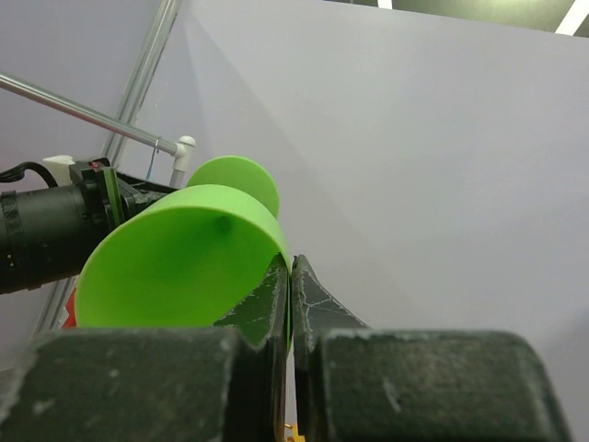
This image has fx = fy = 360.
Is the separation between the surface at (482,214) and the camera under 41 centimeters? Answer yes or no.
no
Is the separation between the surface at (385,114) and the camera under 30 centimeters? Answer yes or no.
no
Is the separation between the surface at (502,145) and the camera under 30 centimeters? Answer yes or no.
no
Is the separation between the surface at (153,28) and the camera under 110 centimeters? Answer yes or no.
yes
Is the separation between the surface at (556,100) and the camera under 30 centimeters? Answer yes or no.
no
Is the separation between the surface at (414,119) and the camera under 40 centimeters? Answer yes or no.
no
